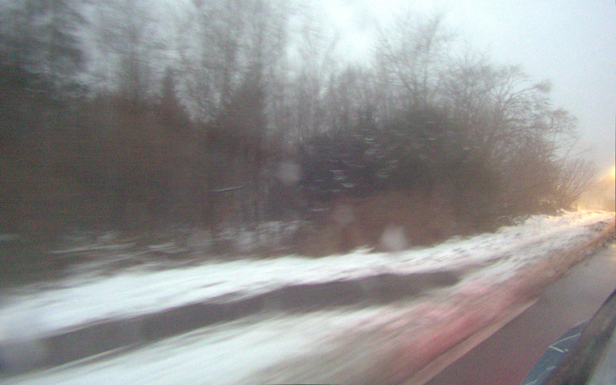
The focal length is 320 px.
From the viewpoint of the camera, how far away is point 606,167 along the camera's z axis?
29.0m

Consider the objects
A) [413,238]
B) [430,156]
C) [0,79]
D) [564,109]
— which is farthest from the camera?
[564,109]

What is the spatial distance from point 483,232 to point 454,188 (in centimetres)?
173

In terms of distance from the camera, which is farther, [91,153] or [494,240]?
[494,240]

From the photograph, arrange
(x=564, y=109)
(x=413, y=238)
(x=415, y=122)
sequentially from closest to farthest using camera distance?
1. (x=413, y=238)
2. (x=415, y=122)
3. (x=564, y=109)

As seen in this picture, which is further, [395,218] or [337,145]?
[337,145]

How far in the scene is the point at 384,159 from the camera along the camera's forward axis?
11763 mm

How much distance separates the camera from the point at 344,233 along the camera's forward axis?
750 cm

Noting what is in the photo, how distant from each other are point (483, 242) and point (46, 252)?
944 centimetres

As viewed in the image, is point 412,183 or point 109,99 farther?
point 412,183

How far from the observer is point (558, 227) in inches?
513

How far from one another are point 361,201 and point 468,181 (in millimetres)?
5033

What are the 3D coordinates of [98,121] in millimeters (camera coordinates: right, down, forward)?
(-5303, -1676, 8205)

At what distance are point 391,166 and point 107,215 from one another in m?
8.43

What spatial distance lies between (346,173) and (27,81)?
8.39m

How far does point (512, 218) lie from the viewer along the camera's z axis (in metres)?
18.0

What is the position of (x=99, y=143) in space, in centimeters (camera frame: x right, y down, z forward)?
(-459, -97, 716)

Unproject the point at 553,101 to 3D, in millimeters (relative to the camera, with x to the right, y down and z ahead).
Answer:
(22380, -7496, 28564)

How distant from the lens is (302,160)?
10.9 meters

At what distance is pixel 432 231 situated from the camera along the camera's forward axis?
8.43 m

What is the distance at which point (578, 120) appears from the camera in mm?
27308

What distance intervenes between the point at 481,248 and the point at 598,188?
31.2 metres

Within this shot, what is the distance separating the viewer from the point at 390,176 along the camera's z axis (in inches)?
449
